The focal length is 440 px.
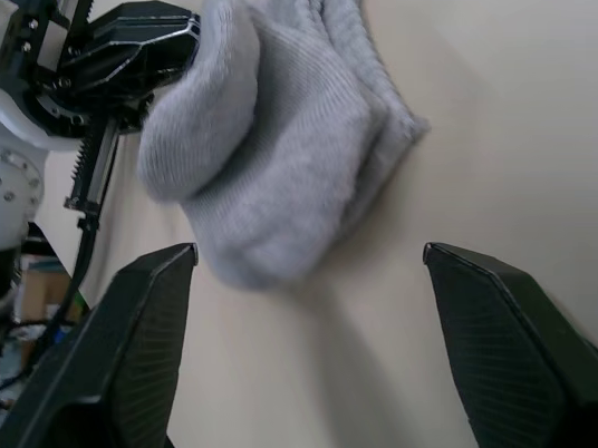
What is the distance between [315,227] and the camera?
110mm

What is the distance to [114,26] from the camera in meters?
0.161

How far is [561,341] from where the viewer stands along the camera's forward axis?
62mm

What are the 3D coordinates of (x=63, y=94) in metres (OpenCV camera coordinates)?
(-0.098, -0.054, 0.176)

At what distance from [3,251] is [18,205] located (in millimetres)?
37

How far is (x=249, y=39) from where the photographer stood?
11.4 cm

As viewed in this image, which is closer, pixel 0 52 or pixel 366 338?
pixel 366 338

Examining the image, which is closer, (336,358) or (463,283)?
(463,283)

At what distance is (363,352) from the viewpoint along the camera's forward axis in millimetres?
119

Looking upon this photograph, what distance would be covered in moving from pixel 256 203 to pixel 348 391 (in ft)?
0.191

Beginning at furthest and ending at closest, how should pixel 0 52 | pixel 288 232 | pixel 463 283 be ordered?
pixel 0 52, pixel 288 232, pixel 463 283

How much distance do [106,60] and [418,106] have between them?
0.119m

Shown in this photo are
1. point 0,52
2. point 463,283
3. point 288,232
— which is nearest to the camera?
point 463,283

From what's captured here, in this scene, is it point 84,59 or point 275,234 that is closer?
point 275,234

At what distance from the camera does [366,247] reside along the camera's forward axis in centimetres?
12.1

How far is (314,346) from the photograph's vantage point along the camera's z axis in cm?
13.6

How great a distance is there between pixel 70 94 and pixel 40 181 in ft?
0.342

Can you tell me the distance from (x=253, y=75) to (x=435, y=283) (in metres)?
0.071

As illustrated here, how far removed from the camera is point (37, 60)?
6.51 inches

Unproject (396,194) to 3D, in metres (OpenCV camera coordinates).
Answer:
(0.025, -0.008, 0.114)

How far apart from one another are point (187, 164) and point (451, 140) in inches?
2.77

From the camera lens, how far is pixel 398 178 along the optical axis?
0.115 meters

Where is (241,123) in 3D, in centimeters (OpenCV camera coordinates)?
(-1.6, -2.8, 12.2)
